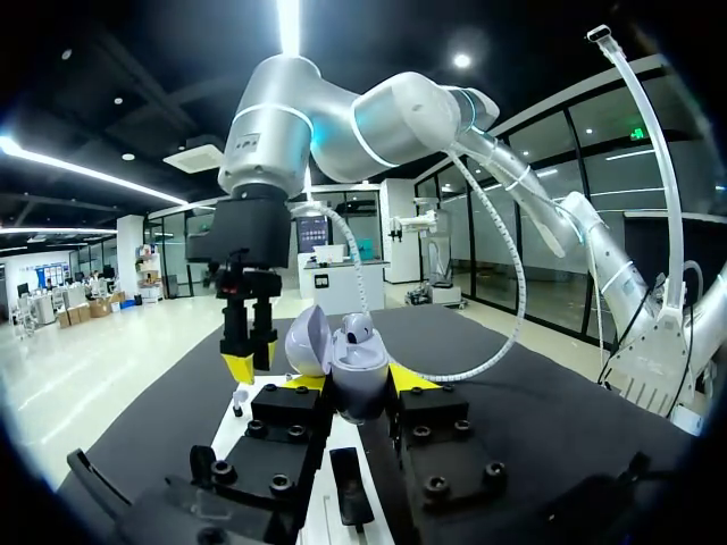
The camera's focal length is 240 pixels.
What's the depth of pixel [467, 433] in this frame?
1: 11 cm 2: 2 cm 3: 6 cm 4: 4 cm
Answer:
3
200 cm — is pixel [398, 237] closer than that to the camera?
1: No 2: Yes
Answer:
1
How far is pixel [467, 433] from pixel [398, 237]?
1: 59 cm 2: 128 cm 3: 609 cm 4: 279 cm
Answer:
4
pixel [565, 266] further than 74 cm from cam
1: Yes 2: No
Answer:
1
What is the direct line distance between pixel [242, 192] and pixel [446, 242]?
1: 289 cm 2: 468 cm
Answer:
1
